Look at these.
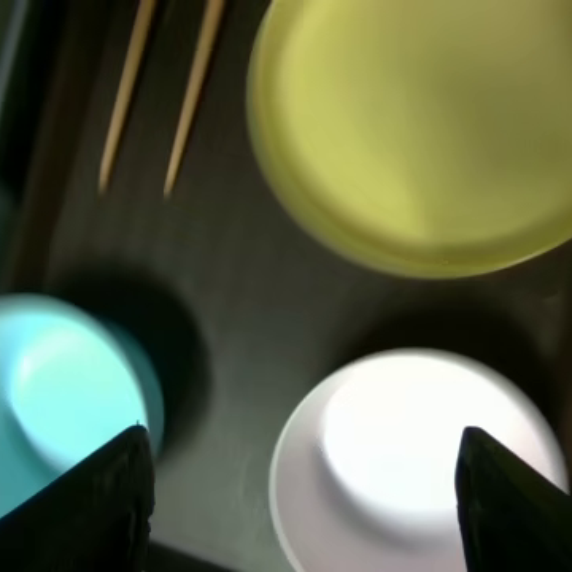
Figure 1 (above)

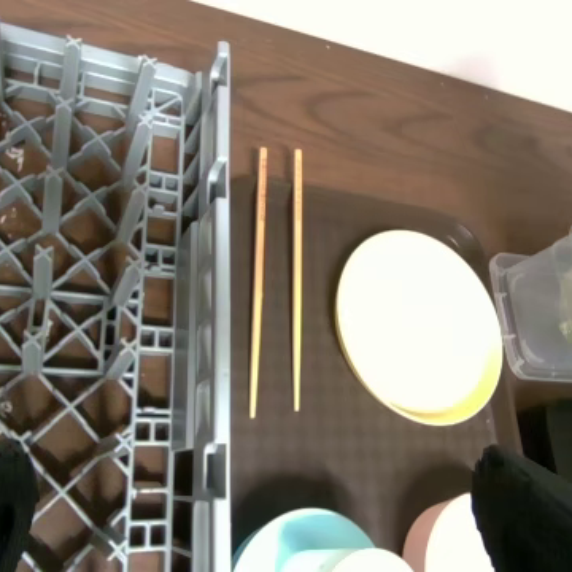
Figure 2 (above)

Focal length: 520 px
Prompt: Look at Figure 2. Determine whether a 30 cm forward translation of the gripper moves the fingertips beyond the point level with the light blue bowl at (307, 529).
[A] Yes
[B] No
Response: A

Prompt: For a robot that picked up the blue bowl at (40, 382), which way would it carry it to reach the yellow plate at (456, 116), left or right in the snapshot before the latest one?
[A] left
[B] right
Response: B

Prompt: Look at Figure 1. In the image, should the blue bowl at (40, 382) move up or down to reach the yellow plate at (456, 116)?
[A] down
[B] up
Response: B

